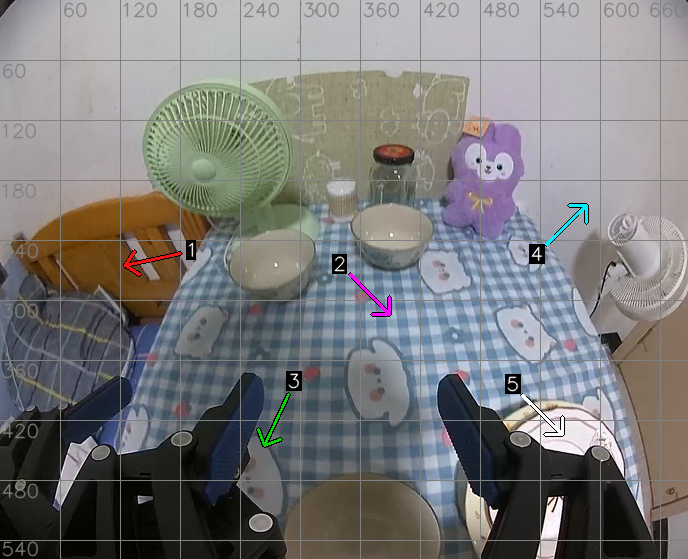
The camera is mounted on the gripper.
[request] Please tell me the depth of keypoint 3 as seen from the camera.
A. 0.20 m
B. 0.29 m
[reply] B. 0.29 m
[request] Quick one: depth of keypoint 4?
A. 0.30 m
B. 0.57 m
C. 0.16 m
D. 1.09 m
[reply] B. 0.57 m
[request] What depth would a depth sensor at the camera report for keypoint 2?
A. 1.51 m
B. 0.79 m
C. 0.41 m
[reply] C. 0.41 m
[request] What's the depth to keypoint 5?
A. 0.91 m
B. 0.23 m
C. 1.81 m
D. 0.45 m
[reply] B. 0.23 m
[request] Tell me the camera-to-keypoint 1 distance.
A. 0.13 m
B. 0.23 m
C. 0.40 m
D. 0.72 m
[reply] D. 0.72 m
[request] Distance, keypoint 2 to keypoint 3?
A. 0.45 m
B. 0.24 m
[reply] B. 0.24 m
